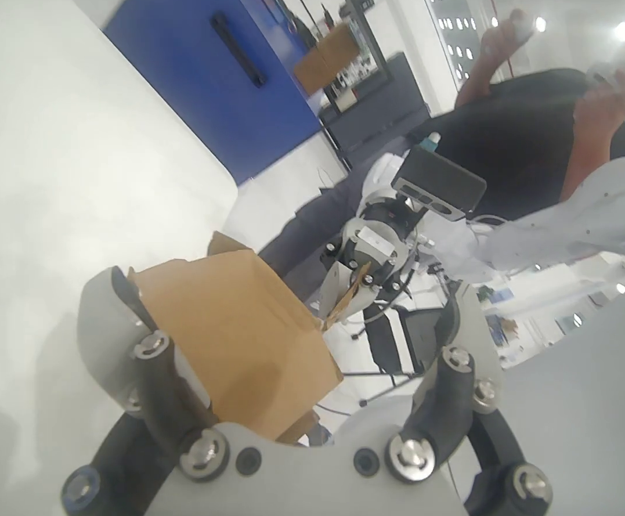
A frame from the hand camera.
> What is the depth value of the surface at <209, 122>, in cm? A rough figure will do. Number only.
60
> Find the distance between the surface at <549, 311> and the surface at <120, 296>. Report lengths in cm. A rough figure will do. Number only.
582
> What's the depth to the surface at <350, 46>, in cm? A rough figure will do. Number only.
69
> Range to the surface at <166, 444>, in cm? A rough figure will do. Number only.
6
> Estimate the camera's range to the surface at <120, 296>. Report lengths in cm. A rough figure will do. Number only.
9
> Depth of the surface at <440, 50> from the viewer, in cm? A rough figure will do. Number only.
474
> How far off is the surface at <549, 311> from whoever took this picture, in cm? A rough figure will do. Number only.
433
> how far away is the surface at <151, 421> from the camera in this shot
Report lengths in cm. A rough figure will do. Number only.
6
